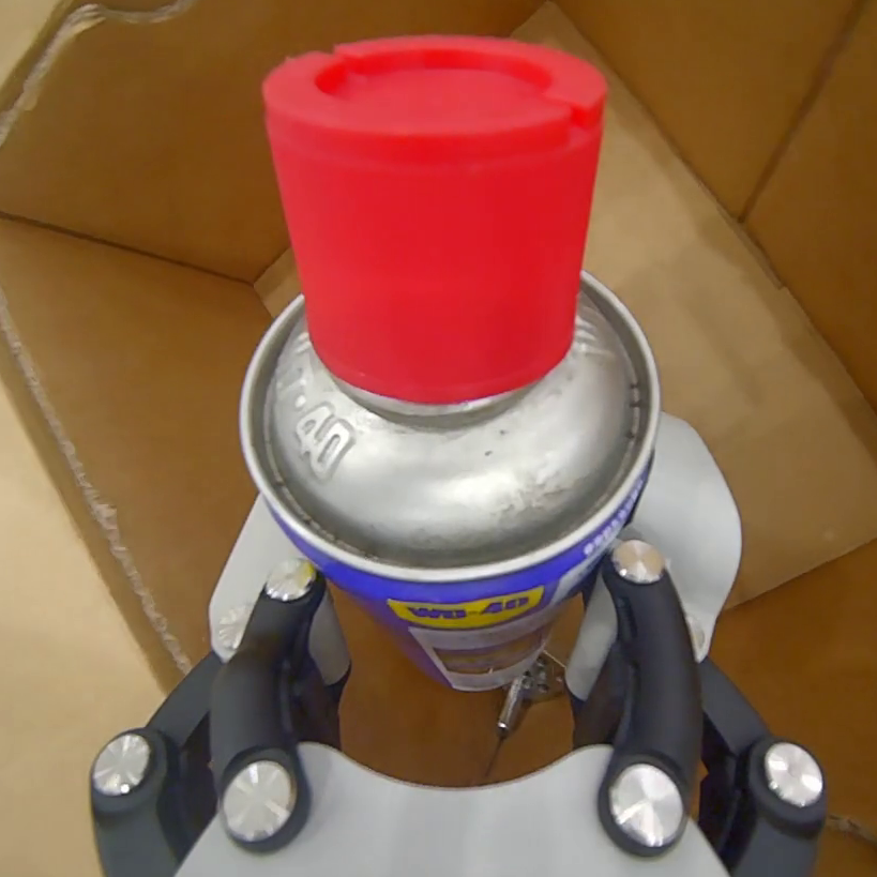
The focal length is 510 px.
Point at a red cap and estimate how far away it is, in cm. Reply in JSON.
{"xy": [434, 169], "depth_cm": 4.3}
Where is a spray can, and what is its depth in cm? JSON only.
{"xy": [453, 405], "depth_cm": 6.1}
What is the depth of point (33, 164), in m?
0.17
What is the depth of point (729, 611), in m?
0.24
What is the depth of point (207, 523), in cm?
18.3
